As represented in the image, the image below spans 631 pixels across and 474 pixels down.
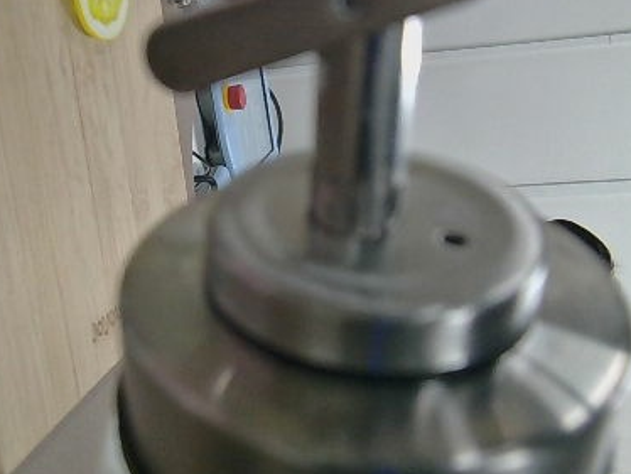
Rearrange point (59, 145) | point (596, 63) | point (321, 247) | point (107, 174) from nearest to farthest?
point (321, 247), point (59, 145), point (107, 174), point (596, 63)

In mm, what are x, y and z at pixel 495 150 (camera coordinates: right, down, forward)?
(534, -258, 2383)

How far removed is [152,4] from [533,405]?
1.219 feet

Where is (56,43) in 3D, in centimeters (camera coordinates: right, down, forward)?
(-11.5, -8.6, 33.6)

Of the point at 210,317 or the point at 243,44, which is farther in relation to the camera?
the point at 210,317

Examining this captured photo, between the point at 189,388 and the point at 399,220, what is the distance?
2.14 inches

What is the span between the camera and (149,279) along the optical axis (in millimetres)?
168

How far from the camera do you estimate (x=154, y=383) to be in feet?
0.478

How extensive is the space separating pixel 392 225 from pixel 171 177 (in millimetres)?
329

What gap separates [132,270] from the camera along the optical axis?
172 mm

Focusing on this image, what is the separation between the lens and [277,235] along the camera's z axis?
155mm

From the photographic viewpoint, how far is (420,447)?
134 millimetres

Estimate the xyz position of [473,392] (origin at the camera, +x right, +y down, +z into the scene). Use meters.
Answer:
(0.028, 0.028, 0.144)

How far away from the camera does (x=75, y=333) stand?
0.343m

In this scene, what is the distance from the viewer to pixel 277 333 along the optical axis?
14.2 cm

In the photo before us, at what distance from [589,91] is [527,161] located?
0.841 feet

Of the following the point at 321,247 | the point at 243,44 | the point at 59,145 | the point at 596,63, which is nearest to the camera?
the point at 243,44

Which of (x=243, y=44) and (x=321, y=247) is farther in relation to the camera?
(x=321, y=247)

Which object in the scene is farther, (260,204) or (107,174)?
(107,174)

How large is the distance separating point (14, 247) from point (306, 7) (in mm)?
212

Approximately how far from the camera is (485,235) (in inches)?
6.30

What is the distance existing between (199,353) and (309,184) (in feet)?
0.134

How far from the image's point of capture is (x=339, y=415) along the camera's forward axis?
13.6cm
